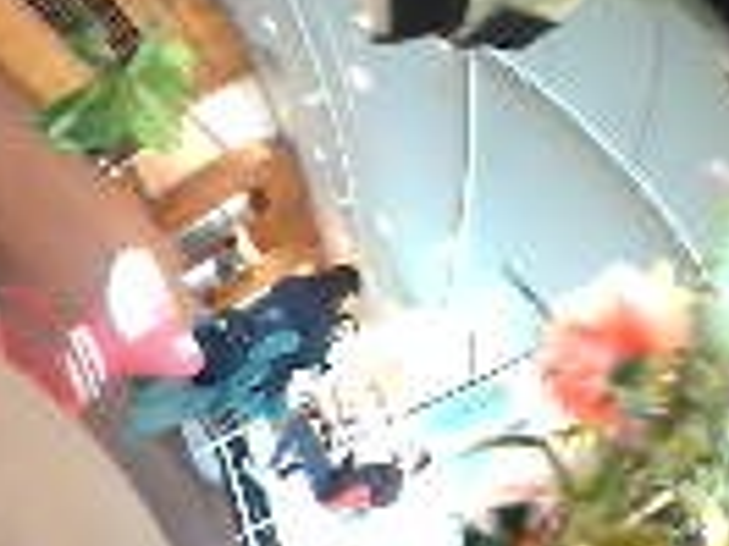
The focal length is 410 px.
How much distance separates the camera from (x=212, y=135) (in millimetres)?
6793

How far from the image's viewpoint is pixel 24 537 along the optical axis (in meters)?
0.209

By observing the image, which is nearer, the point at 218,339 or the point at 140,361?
the point at 140,361

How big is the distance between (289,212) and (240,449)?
440.8 centimetres

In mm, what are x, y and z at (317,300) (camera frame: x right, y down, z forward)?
(-254, 150, 2421)

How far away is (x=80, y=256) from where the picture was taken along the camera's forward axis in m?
2.694

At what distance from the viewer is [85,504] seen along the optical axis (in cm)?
31.4

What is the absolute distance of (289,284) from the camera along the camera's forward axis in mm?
2473

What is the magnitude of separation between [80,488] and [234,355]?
2.000 metres

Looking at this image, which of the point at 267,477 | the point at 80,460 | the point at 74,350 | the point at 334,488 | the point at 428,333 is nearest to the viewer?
the point at 80,460

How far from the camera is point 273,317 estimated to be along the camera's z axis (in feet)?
7.576

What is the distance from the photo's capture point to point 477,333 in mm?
4684

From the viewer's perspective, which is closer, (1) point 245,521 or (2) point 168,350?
(2) point 168,350

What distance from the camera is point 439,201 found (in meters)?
4.276

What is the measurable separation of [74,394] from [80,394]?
0.110 ft

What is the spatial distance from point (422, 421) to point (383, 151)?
2591mm

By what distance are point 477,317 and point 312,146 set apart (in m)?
2.852

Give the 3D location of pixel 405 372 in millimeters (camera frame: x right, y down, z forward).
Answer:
(501, 1109, 5113)

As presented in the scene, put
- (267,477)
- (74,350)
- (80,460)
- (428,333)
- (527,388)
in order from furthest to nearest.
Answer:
(428,333)
(527,388)
(267,477)
(74,350)
(80,460)

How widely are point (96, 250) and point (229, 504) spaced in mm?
2425

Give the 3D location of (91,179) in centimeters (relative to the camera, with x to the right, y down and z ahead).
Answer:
(-281.0, -132.0, 431.2)

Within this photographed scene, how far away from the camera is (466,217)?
4.060 m

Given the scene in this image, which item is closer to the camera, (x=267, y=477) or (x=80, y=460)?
(x=80, y=460)
